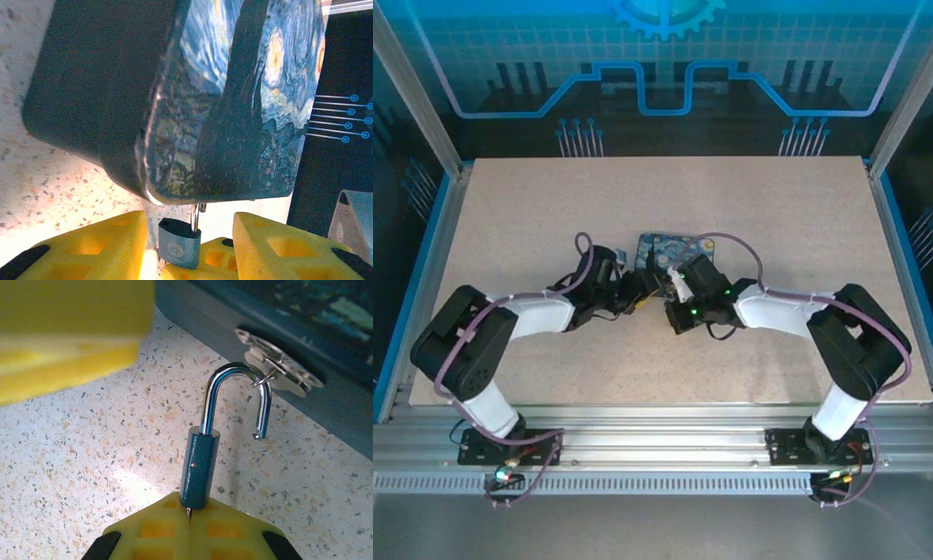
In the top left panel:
How far into the scene is the dark-blue swirl-painted tin @ column 279, row 71, counting from the camera?
Answer: 3.9 in.
How far into the scene is the spot at column 130, row 224, counting from the camera?
Answer: 3.0 in.
How far into the scene is the spot at column 33, row 52, counting from the camera?
Answer: 3.5 in.
How far into the scene is the spot at column 291, row 10, counting from the camera?
Answer: 3.8 in.
